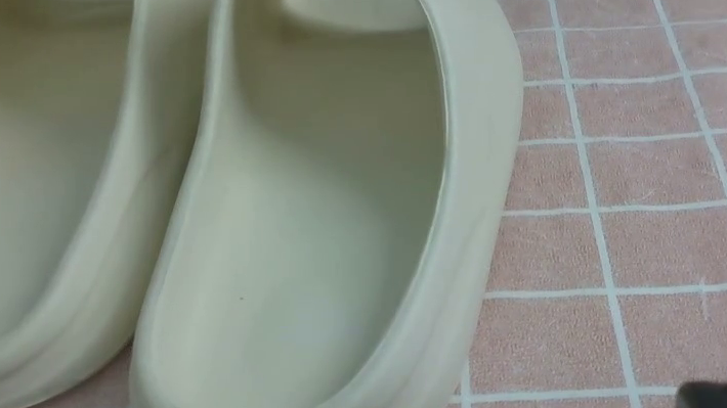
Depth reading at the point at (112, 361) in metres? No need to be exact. 0.34
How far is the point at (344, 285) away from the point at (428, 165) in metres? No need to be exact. 0.06
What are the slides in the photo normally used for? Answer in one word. Walking
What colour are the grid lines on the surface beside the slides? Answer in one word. White
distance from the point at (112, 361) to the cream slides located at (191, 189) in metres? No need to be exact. 0.07
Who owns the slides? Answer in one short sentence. I can't tell from the photo who owns them.
